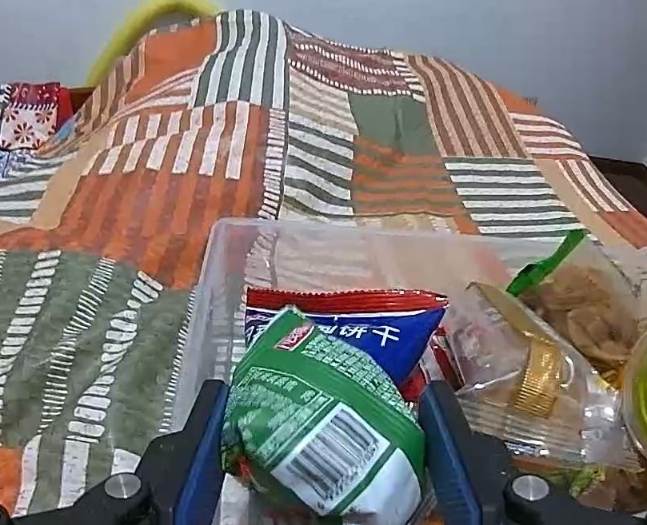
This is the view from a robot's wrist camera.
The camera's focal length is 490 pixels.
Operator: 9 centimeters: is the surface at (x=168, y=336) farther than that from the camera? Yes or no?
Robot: yes
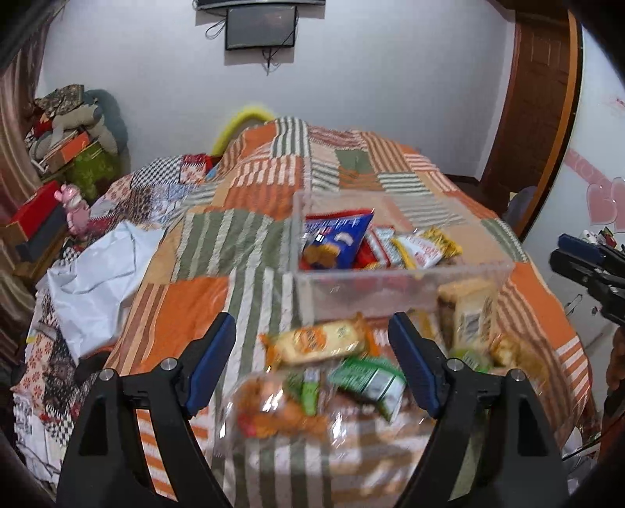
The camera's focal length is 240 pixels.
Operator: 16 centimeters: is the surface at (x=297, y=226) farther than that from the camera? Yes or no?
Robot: yes
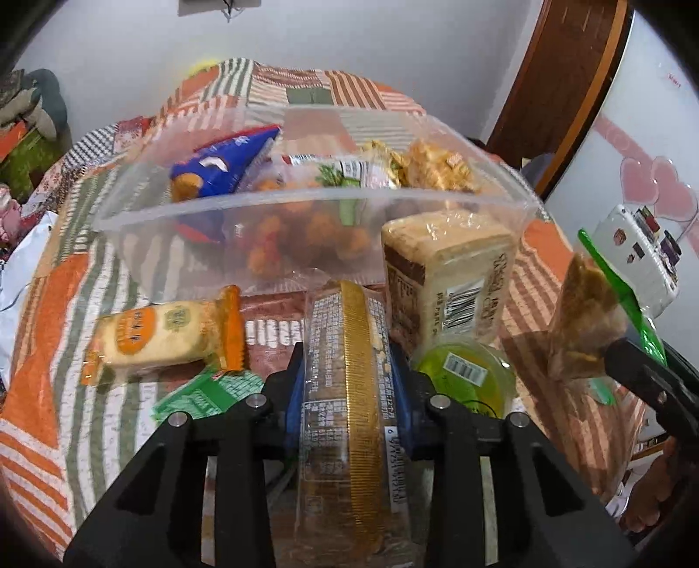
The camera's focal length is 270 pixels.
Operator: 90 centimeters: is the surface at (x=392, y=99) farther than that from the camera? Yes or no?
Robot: no
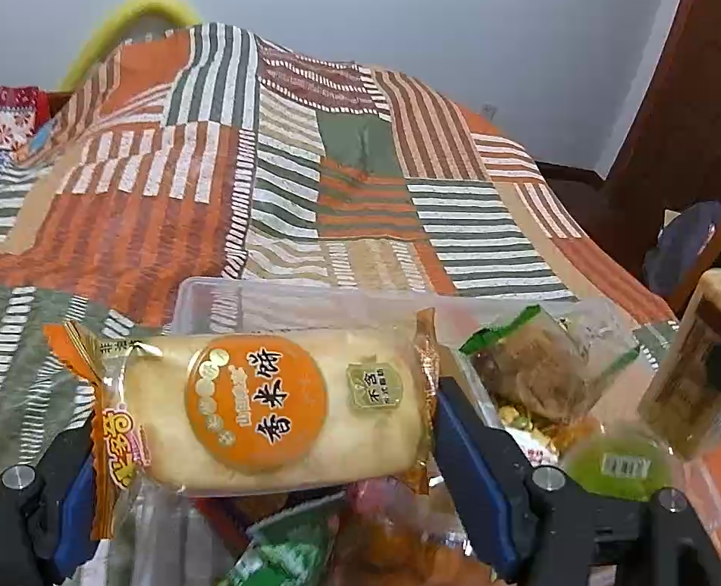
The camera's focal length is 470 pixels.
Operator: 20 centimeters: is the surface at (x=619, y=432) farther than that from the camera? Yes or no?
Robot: no
